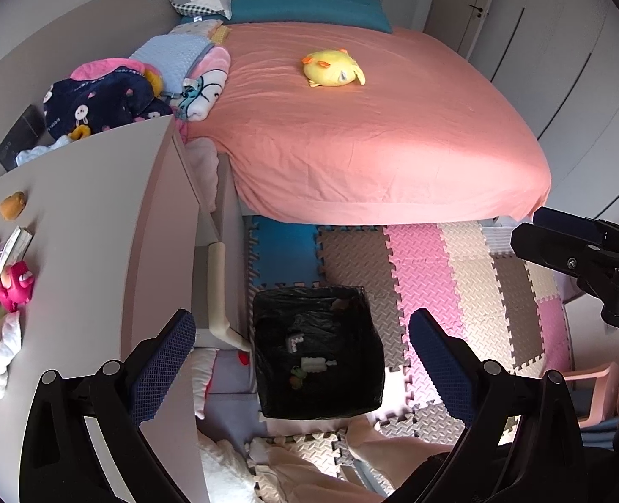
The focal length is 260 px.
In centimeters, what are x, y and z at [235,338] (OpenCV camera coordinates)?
(-17.8, 21.2, 59.1)

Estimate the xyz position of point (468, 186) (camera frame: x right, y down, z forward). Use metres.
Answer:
(0.612, -0.245, 0.848)

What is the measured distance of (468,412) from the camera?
56 millimetres

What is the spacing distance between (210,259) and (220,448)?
0.59 metres

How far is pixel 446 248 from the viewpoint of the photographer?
106.9 centimetres

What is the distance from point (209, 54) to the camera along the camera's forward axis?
27.60 inches

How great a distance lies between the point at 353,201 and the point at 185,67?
0.72 m

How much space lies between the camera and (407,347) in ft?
2.86

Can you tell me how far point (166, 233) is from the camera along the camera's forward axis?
0.26 m

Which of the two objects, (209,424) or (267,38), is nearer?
(209,424)

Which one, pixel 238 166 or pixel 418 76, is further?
pixel 418 76

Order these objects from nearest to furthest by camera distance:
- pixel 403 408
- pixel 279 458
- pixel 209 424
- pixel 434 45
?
pixel 279 458
pixel 209 424
pixel 403 408
pixel 434 45

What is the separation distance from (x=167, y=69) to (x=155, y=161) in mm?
596

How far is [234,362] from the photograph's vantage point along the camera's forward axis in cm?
81.9

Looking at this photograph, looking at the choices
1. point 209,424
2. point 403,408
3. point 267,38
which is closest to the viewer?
point 209,424

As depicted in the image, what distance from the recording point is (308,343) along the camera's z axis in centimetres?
82.9

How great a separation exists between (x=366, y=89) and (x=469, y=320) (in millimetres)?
1002

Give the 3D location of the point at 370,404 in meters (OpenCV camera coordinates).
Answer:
(0.162, 0.406, 0.595)

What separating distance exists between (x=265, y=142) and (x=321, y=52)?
0.44 m

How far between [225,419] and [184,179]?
79.0cm

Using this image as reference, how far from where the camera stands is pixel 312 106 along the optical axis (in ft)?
2.35

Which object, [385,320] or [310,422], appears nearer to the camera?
[310,422]

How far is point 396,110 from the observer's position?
754mm
